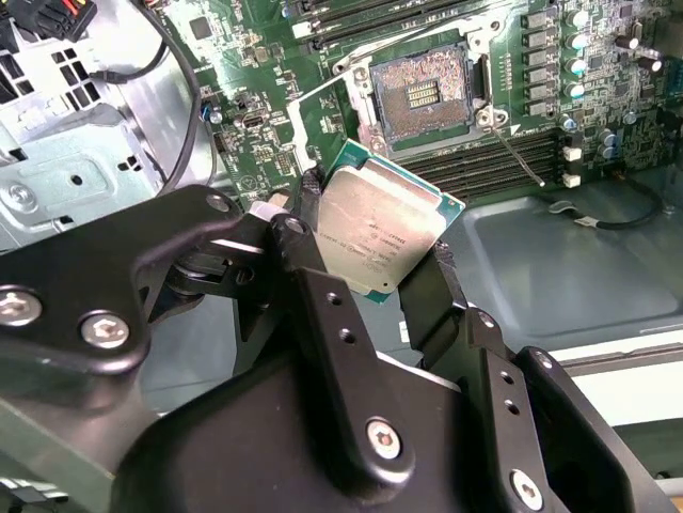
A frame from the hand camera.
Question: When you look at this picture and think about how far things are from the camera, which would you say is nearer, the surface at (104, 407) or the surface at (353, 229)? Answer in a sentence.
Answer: Measured from the camera, the closer of the surface at (104, 407) and the surface at (353, 229) is the surface at (104, 407).

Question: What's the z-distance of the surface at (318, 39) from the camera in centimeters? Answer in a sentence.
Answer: In camera coordinates, the surface at (318, 39) has a depth of 24.7 centimetres.

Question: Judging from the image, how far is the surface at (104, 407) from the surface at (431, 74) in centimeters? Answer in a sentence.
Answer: The surface at (104, 407) and the surface at (431, 74) sit about 25.5 centimetres from each other.

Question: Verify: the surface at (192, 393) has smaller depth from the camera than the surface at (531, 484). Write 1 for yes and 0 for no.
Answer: 0

